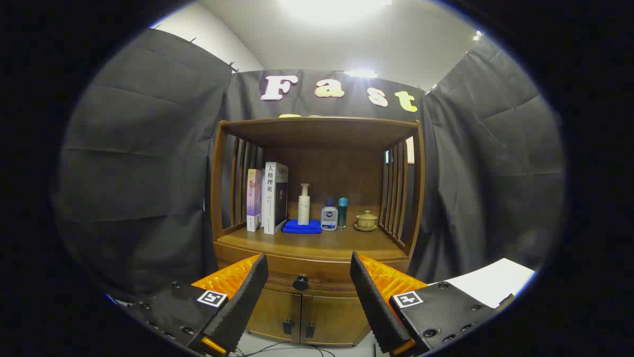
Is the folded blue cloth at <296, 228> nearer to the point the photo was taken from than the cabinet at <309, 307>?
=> no
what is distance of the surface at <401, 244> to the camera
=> That's 41 centimeters.
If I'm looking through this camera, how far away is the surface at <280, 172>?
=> Roughly 60 centimeters.
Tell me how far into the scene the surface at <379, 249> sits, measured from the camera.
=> Its depth is about 43 centimeters.
